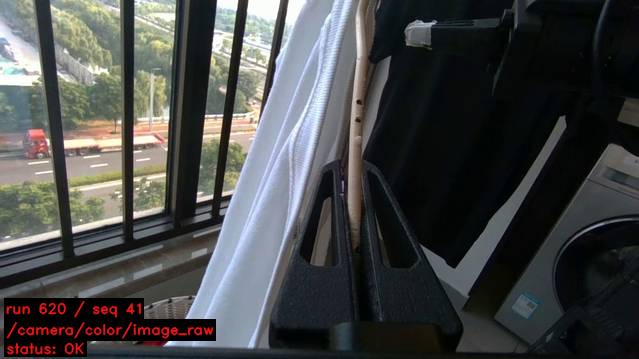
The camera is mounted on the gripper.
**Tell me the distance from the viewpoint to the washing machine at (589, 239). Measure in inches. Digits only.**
45.4

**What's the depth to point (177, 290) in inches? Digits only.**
37.7

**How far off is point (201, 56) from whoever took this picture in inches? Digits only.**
33.1

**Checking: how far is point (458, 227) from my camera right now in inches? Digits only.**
31.8

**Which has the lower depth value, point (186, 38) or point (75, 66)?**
point (75, 66)

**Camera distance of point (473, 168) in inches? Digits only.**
29.2

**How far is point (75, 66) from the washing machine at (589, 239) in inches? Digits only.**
64.4

